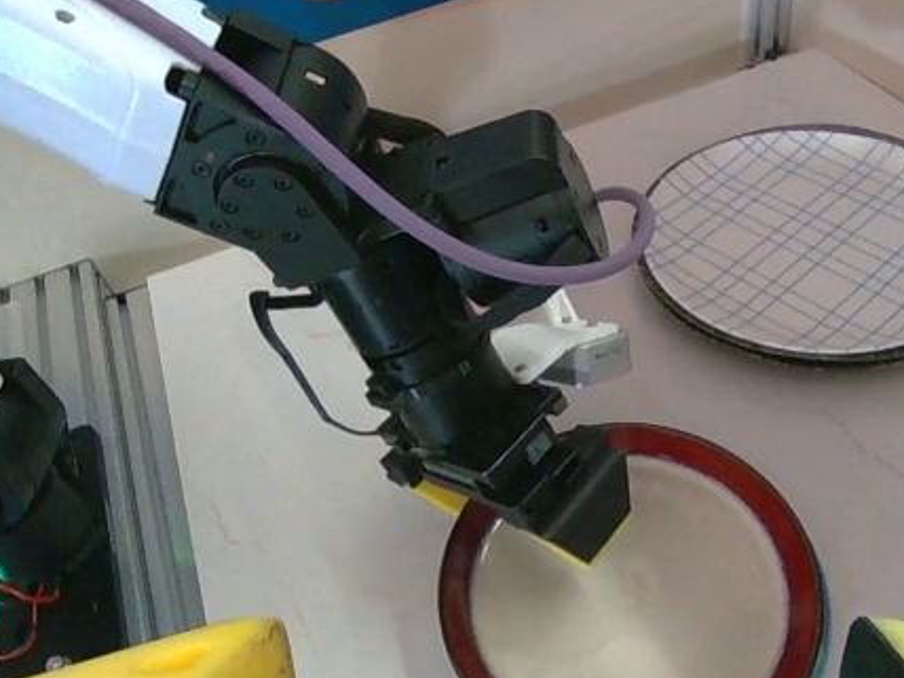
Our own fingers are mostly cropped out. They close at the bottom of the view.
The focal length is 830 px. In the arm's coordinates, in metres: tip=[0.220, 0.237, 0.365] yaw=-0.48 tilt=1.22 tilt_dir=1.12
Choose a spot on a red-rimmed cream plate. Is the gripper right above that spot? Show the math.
Red-rimmed cream plate: pixel (679, 628)
Where the gripper would land: below the picture
Offset right in the picture ≈ 0.034 m
Offset up in the picture ≈ 0.166 m
Picture right, in the arm's axes = (cos(yaw), sin(yaw)) = (cos(-0.48), sin(-0.48)) = (0.887, -0.462)
Picture up, in the arm's axes = (-sin(yaw), cos(yaw)) = (0.462, 0.887)
Move = offset right × picture right + offset up × picture up = 0.034 × (0.887, -0.462) + 0.166 × (0.462, 0.887) = (0.107, 0.132) m
Goal = tip + move = (0.220, 0.237) + (0.107, 0.132) = (0.327, 0.369) m
Length of the move = √(0.107² + 0.132²) = 0.170 m
Lined up (within 0.02 m)? 0.170 ≥ 0.02, so no
